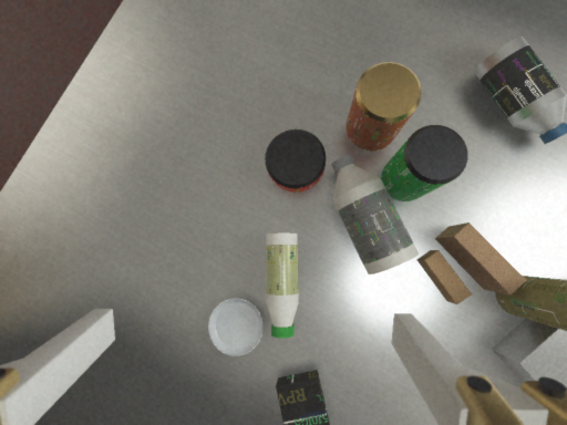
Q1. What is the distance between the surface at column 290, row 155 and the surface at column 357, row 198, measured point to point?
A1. 0.112 m

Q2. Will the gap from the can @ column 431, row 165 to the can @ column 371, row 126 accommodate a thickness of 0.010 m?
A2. yes

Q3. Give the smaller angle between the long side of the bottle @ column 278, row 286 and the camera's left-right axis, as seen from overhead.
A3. 89 degrees

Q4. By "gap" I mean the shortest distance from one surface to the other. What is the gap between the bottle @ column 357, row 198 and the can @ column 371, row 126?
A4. 0.025 m

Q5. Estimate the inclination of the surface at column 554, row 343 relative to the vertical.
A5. 90 degrees

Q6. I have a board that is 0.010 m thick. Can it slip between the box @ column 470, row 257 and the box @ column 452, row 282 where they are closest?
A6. yes

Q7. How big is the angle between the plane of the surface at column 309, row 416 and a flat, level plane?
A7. 0 degrees

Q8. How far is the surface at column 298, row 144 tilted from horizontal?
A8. 0 degrees

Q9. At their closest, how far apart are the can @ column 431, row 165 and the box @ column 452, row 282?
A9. 0.072 m

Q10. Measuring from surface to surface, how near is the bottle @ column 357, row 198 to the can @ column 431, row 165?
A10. 0.008 m

